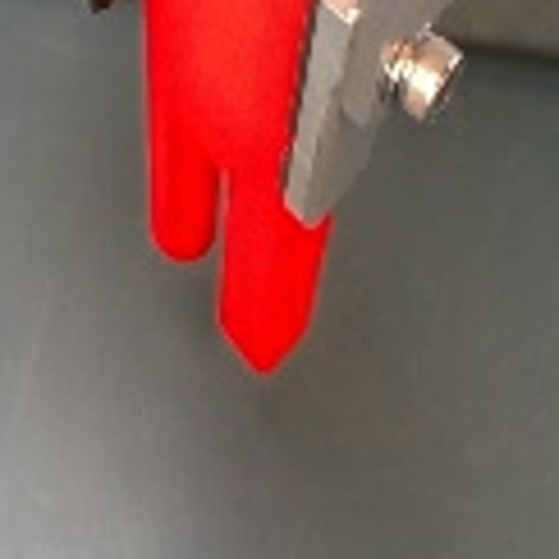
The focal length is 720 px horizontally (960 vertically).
Depth reading at pixel x=483, y=515, in centimeters?
23.2 centimeters
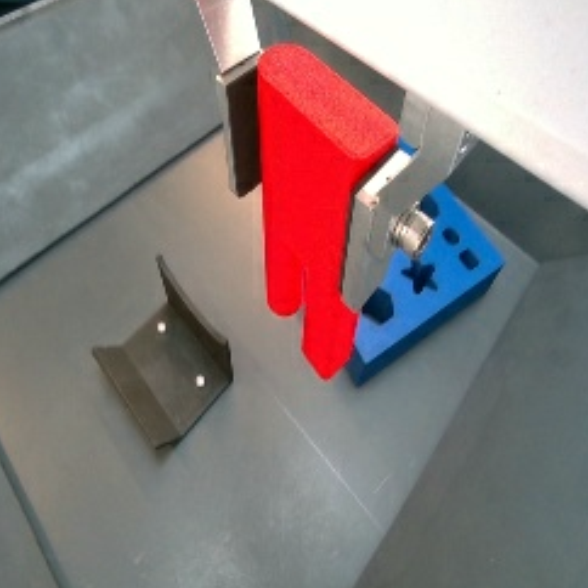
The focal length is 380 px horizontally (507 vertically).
Depth reading at pixel x=467, y=484, in centimeters?
37.3 centimeters
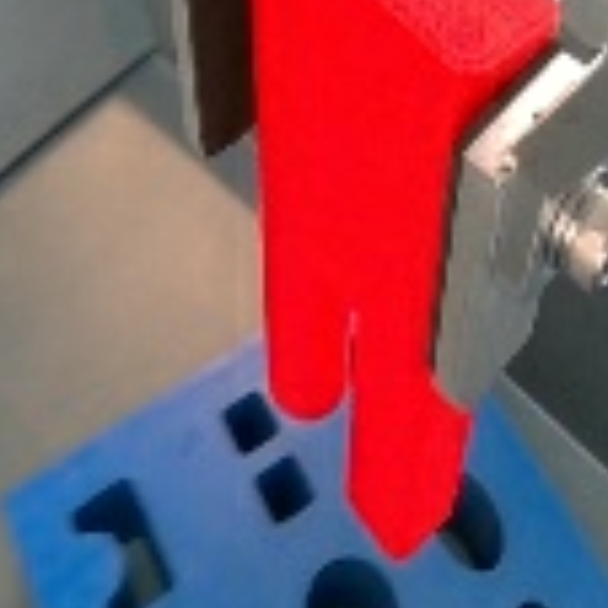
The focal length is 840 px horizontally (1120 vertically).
Depth reading at pixel x=486, y=449, in centimeters?
41.1 centimeters
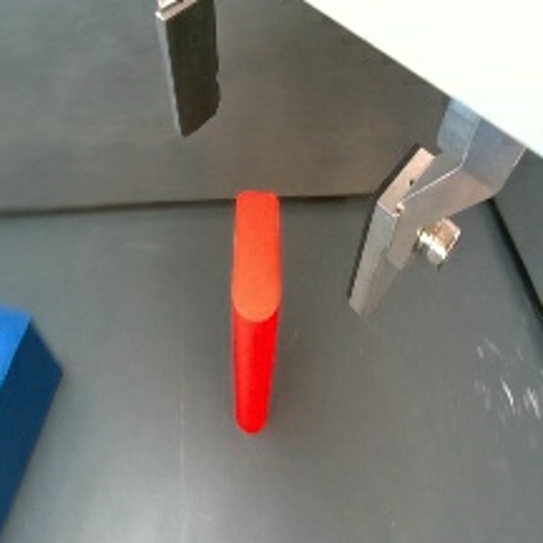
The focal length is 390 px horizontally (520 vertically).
Depth reading at pixel x=154, y=232, in centimeters?
29.9 centimeters
